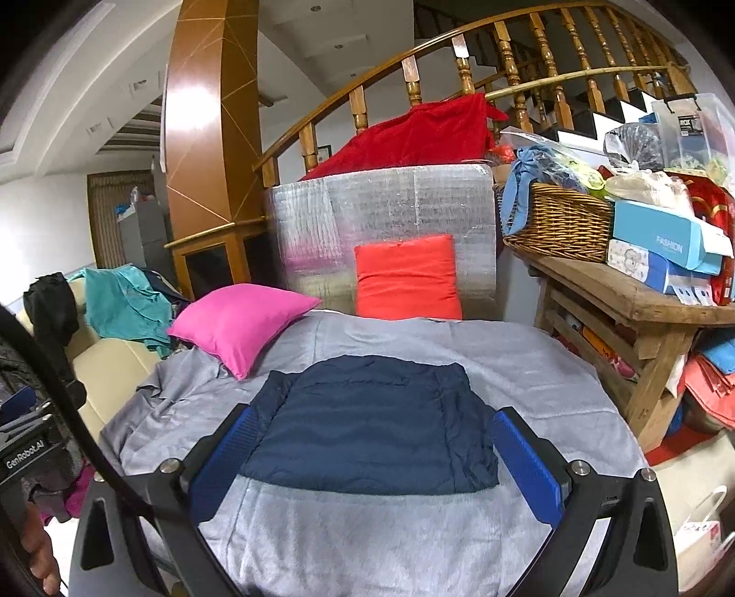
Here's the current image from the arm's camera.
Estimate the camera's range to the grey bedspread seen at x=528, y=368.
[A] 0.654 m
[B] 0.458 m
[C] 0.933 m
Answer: A
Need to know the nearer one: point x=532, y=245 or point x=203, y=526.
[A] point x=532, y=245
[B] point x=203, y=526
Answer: B
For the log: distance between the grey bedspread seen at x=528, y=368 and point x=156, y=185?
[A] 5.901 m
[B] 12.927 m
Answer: A
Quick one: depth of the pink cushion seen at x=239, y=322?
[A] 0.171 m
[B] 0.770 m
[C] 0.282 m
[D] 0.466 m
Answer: B
